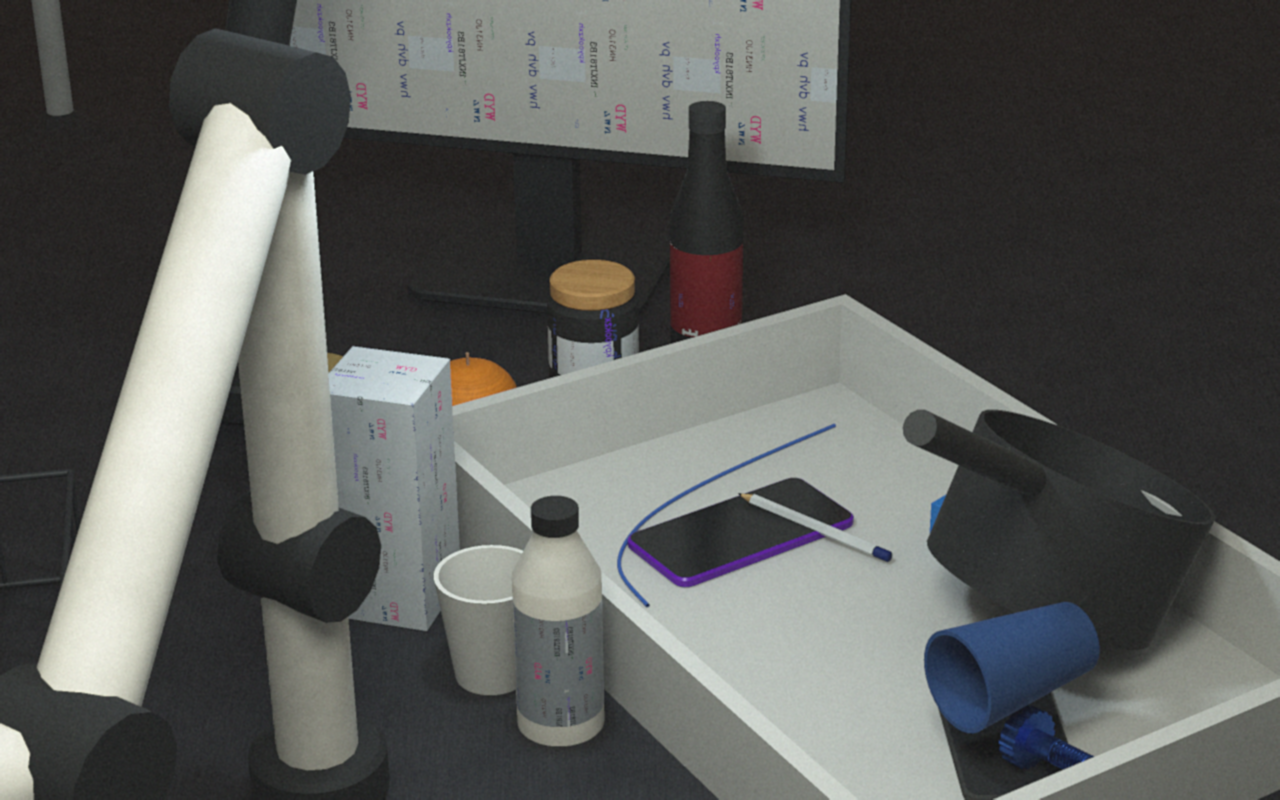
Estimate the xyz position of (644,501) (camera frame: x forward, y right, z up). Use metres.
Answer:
(1.761, 0.003, -0.077)

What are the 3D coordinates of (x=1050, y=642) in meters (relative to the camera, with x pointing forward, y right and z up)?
(1.429, 0.252, -0.149)

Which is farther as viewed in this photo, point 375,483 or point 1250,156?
point 1250,156

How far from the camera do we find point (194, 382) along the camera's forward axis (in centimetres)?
113.1

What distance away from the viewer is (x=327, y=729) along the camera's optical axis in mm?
1406

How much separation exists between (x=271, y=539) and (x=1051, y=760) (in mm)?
492

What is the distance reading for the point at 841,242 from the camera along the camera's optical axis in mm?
2186

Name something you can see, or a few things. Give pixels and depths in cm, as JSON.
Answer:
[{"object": "pot", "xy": [1060, 522], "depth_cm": 148.6}, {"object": "bottle", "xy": [705, 234], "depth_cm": 187.7}]

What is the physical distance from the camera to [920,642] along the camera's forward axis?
1590 mm

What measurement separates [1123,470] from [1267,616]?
150 mm

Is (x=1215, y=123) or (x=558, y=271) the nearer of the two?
(x=558, y=271)

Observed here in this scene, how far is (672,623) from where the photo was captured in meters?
1.613

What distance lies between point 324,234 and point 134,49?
1.969ft

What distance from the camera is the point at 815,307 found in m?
1.890

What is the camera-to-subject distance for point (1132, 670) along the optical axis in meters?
1.558

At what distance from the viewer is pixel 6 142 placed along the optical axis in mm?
2429

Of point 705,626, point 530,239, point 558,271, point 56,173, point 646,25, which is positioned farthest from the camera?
point 56,173

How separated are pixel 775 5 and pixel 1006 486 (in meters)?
0.633
